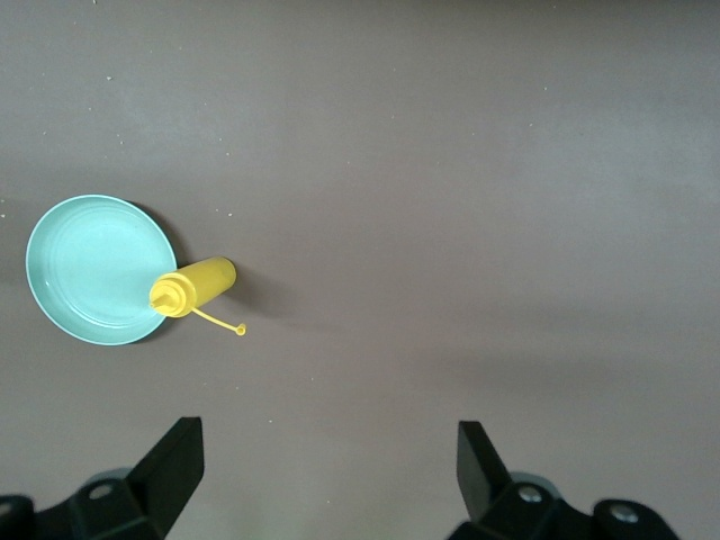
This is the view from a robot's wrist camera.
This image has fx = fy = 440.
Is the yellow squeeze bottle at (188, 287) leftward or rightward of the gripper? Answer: left
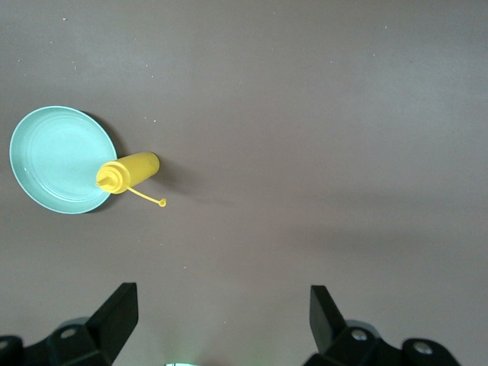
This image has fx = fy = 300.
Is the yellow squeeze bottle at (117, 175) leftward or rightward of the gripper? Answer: left
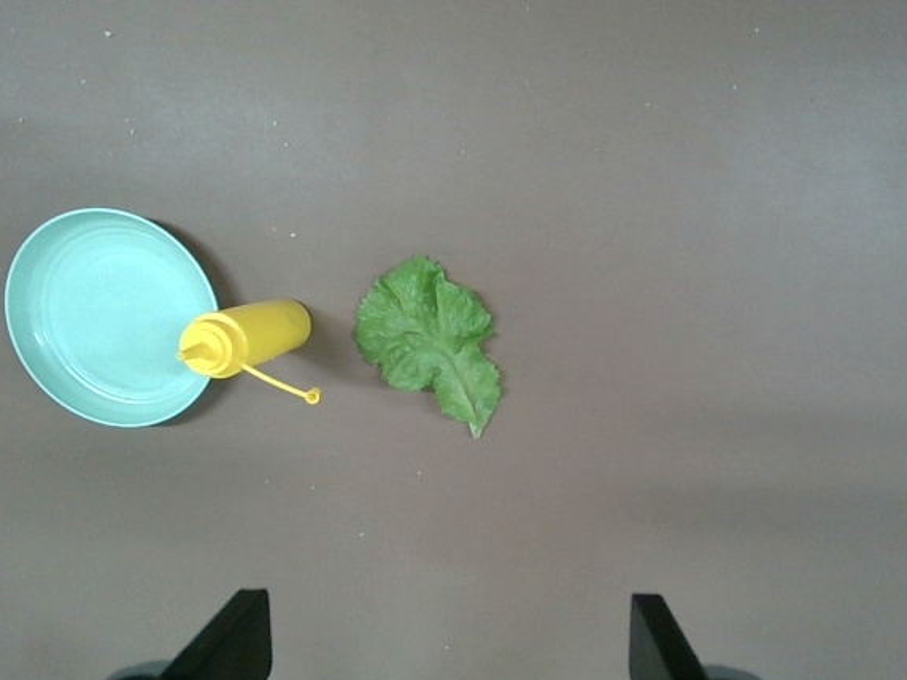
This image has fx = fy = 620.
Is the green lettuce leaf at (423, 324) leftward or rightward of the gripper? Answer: left
